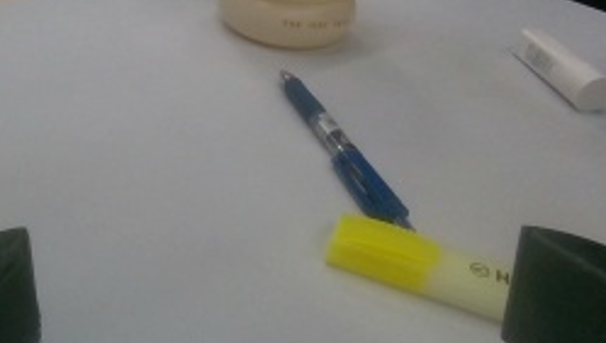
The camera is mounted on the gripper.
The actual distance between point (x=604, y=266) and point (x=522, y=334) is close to 19 millimeters.
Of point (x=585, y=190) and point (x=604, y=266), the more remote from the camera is point (x=585, y=190).
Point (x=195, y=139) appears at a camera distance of 276 millimeters.
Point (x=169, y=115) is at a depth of 290 millimeters.
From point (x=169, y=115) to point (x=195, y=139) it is 27 millimeters.
